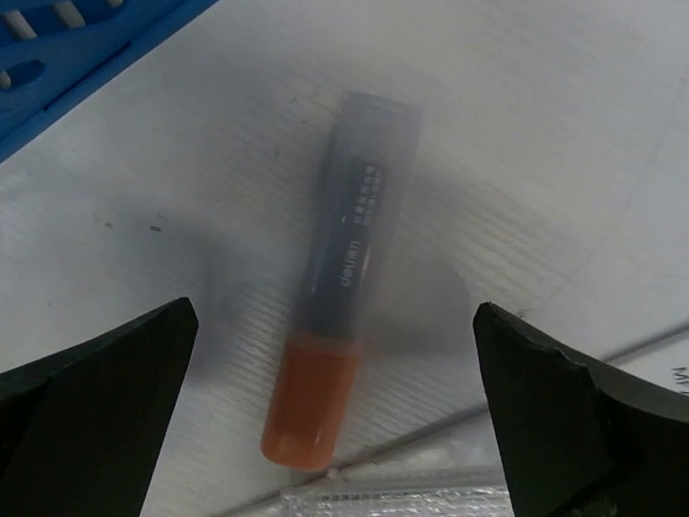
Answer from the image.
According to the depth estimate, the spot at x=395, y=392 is 6.4 inches from the camera.
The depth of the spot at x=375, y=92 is 5.7 inches.
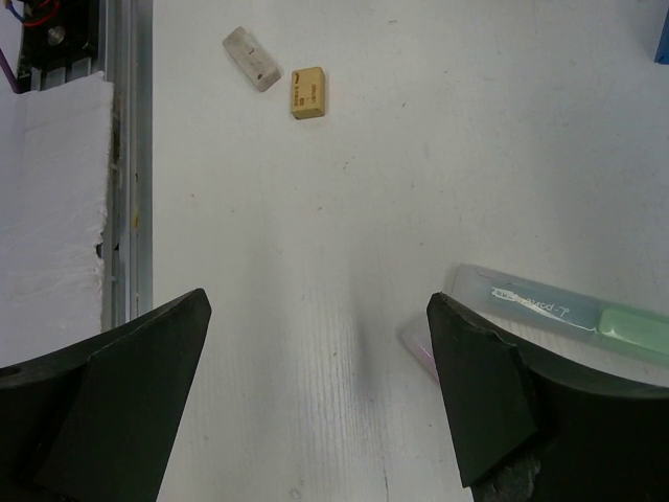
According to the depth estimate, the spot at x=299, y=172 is 11.2 inches from the camera.
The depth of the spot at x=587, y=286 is 8.7 inches.
